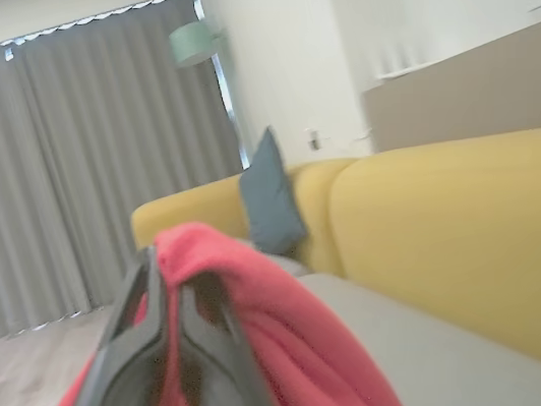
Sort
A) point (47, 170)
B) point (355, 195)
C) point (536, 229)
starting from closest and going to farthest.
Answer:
point (536, 229) → point (355, 195) → point (47, 170)

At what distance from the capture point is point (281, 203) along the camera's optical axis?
1.92 metres

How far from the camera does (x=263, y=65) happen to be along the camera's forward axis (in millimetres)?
2850

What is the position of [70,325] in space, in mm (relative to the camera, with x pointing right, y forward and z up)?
(-1359, 3212, -842)

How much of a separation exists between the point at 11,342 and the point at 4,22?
2282 millimetres

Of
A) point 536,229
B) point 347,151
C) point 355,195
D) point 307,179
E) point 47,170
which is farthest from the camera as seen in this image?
point 47,170

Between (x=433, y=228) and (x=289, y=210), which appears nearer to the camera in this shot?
(x=433, y=228)

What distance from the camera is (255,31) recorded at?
2811 millimetres

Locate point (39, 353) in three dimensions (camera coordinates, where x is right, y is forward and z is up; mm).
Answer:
(-1350, 2713, -893)

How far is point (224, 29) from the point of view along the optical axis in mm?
3396

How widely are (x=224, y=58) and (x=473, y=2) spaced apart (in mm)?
2204

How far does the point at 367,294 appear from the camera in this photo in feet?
4.44

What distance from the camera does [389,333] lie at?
1.07 meters

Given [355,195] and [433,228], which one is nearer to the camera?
[433,228]

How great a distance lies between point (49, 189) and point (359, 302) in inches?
111.17

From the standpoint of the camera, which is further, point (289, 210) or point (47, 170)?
point (47, 170)

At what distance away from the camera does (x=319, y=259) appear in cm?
185.6

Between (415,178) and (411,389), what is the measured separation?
1.774 ft

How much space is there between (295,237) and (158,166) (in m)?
2.03

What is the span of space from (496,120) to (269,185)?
83.4 centimetres

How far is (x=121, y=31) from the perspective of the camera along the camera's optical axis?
3.59 metres

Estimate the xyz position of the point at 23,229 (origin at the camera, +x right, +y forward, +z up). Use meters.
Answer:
(-1.795, 3.389, -0.191)

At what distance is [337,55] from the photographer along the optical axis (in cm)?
200.7
